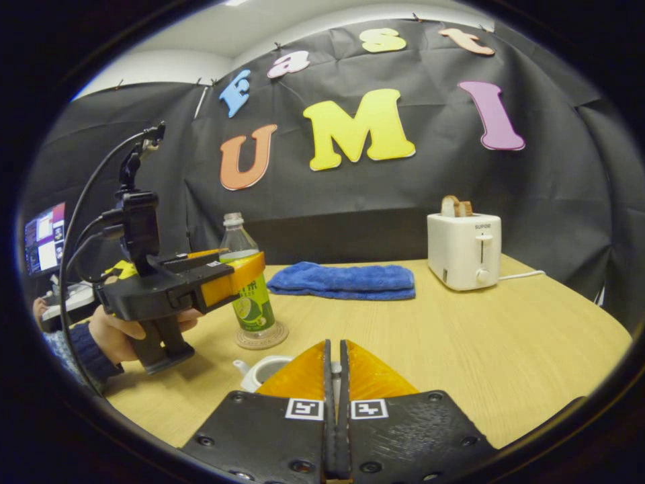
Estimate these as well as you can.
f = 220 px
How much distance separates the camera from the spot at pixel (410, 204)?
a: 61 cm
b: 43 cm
a

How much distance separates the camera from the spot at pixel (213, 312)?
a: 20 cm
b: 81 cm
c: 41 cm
c

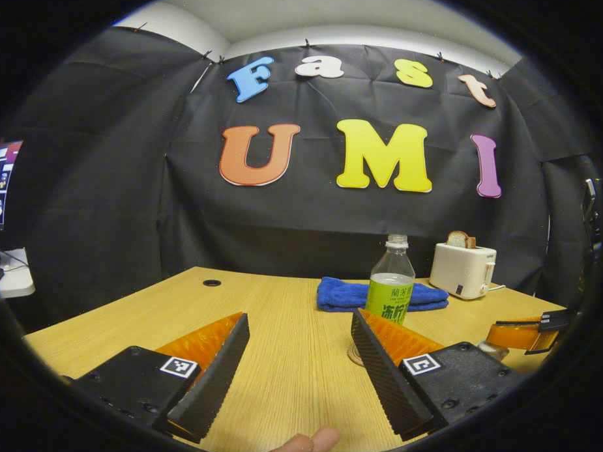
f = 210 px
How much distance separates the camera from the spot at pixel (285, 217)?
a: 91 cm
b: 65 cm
b

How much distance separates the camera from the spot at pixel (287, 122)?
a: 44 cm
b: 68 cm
b

